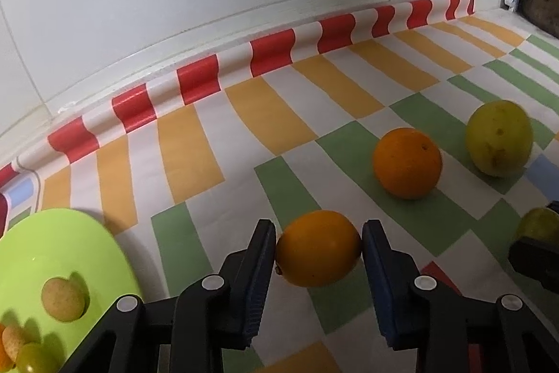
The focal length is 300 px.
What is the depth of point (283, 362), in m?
0.11
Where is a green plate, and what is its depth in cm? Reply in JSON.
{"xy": [80, 237], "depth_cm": 13.7}
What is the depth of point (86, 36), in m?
0.18
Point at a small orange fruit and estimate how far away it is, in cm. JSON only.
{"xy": [406, 158], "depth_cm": 15.3}
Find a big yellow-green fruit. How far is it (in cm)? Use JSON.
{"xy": [499, 130], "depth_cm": 15.0}
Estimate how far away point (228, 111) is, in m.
0.24
